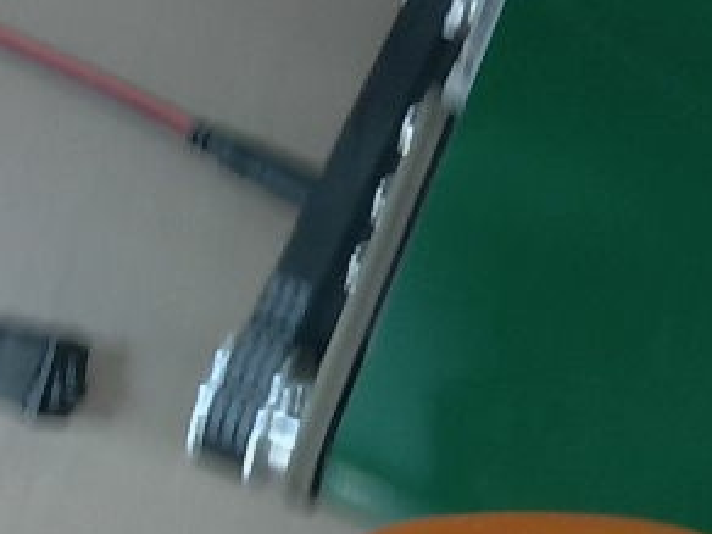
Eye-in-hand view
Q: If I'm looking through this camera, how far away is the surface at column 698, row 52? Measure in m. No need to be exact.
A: roughly 0.21 metres
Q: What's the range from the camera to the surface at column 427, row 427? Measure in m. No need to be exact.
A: roughly 0.21 metres
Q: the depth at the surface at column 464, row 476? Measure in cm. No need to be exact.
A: roughly 21 centimetres
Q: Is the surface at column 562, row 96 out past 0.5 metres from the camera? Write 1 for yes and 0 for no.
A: 0
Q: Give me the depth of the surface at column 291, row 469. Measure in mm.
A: roughly 218 millimetres
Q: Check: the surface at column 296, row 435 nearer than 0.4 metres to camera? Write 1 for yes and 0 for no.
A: 1
